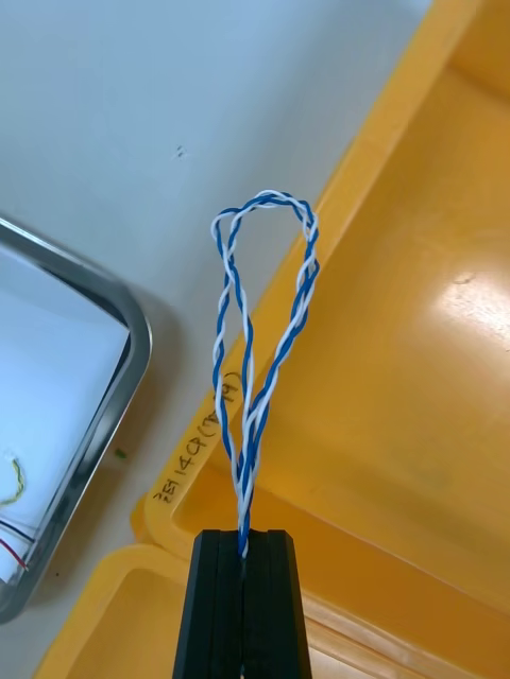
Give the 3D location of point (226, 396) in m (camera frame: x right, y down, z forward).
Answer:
(-0.009, 0.026, 0.193)

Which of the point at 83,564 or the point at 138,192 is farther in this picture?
the point at 83,564

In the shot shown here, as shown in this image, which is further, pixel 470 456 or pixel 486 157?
pixel 470 456

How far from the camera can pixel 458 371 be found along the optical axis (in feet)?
0.838

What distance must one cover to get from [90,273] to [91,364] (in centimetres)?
5.9

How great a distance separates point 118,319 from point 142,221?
0.059 meters

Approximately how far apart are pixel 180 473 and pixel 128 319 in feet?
0.282

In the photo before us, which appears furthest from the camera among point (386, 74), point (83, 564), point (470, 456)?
point (83, 564)

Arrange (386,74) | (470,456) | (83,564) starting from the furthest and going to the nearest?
(83,564), (470,456), (386,74)

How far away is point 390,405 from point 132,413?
164 millimetres

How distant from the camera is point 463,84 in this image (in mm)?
219

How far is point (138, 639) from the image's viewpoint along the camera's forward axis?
0.307 meters

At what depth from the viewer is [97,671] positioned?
31.5cm

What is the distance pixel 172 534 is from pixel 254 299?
135 millimetres

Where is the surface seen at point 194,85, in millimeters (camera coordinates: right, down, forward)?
(-27, -136, 223)

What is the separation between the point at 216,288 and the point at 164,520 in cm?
13.0

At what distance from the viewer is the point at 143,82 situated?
0.223 meters

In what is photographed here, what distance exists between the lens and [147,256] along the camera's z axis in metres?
0.246

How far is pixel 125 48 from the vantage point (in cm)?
22.0

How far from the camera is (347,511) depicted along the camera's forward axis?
0.280 meters

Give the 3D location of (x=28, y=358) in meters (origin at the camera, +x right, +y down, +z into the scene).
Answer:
(-0.133, 0.012, 0.255)

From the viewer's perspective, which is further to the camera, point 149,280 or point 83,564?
point 83,564

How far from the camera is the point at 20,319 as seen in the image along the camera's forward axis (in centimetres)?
25.0
